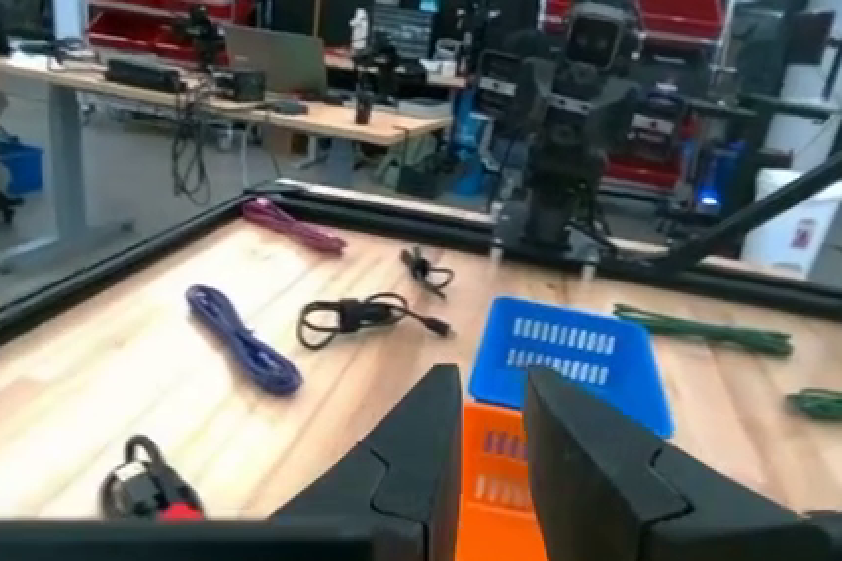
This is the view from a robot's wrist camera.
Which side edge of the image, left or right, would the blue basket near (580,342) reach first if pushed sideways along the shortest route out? right
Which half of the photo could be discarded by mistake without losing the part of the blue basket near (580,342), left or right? left
